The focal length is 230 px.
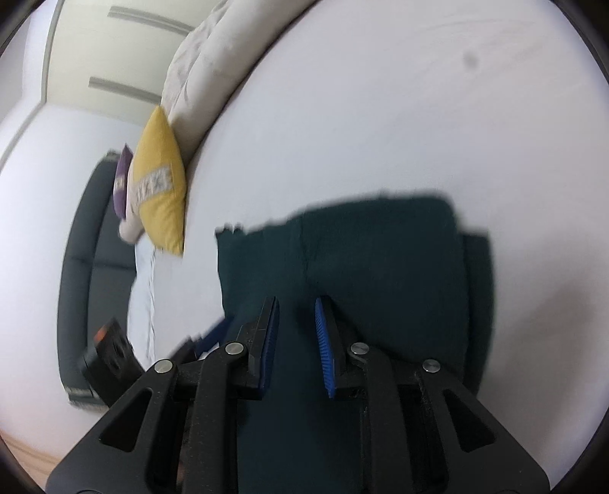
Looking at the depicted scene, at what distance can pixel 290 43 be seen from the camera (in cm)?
31.2

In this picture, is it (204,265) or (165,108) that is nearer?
(204,265)

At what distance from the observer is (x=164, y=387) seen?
55 mm

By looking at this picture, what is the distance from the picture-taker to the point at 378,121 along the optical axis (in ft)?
0.490

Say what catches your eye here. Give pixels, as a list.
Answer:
- dark sofa [88,266]

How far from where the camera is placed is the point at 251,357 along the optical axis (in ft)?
0.251

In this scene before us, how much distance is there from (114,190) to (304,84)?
138.6cm

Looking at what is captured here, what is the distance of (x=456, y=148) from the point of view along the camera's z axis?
0.334 feet

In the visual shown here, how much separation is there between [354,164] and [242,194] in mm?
192

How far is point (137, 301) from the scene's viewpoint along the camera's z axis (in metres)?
1.071

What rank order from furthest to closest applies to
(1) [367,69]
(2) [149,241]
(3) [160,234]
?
(2) [149,241], (3) [160,234], (1) [367,69]

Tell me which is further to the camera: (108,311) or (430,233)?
(108,311)

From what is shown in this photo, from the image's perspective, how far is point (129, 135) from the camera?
2043 mm

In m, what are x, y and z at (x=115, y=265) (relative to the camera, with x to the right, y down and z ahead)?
(-1.337, 0.159, 1.331)

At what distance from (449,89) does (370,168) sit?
8.2 centimetres

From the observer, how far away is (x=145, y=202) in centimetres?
61.9

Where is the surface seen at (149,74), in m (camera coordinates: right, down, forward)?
(-1.596, -1.804, 1.632)

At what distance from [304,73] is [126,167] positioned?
4.324ft
